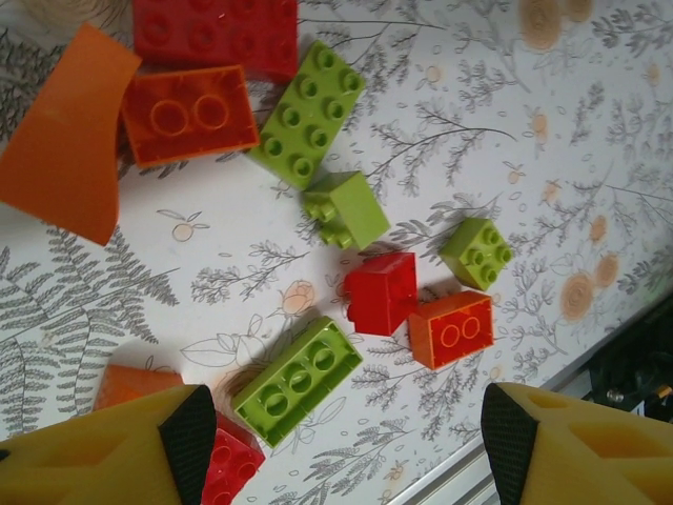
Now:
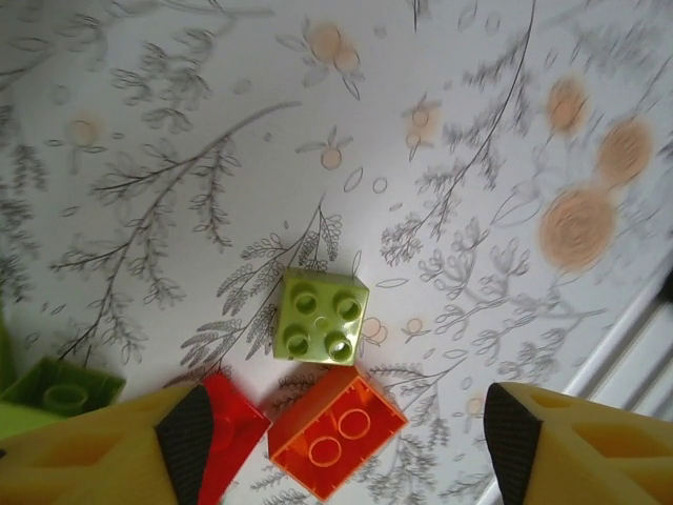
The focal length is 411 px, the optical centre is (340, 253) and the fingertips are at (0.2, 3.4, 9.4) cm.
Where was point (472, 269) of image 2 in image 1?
[532, 285]
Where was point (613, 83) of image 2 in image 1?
[616, 232]
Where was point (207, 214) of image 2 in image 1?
[454, 160]
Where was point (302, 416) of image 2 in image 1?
[448, 305]
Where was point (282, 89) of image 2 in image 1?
[514, 129]
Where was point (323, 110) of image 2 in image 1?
[522, 152]
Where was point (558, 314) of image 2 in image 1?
[550, 341]
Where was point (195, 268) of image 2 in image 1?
[431, 184]
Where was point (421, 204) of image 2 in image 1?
[531, 231]
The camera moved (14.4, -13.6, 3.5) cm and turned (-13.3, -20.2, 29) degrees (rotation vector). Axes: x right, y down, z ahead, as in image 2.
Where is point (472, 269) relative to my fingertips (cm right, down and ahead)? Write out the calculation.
In image 1: (532, 285)
Lens distortion: small
With the camera's turn undone = (532, 285) rotated by (13.3, 20.2, -29) degrees = (722, 12)
Disparity in y = 12 - 269 = -257 px
Pixels from centre = 12 - 253 = -241 px
Depth = (focal length * move down - pixels from centre * move ahead) / disparity = (411 * (-13.6) - (-241) * 3.5) / (-257) = (-5589.6 - (-843.5)) / (-257) = -4746.1 / (-257) = 18.5 cm
Right of the camera = (x - centre x) * depth / focal length = (472 - 340) * 18.5 / 411 = 5.9 cm
Down from the camera = (y - centre y) * depth / focal length = (269 - 253) * 18.5 / 411 = 0.7 cm
Offset = (right, down, depth) - fingertips = (5.9, 0.7, 18.5) - (0.2, 3.4, 9.4) = (5.7, -2.7, 9.1) cm
If I closed now, would that point be between the fingertips? no
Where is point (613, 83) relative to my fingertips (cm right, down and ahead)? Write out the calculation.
In image 1: (616, 232)
Lens distortion: small
With the camera's turn undone = (616, 232) rotated by (13.3, 20.2, -29) degrees = (842, -149)
Disparity in y = -149 - 83 = -232 px
Pixels from centre = -149 - 253 = -402 px
Depth = (focal length * move down - pixels from centre * move ahead) / disparity = (411 * (-13.6) - (-402) * 3.5) / (-232) = (-5589.6 - (-1407)) / (-232) = -4182.6 / (-232) = 18.0 cm
Right of the camera ~ 12.2 cm
Down from the camera ~ -7.5 cm
Offset = (right, down, depth) - fingertips = (12.2, -7.5, 18.0) - (0.2, 3.4, 9.4) = (12.0, -10.9, 8.6) cm
If I closed now, would that point be between the fingertips? no
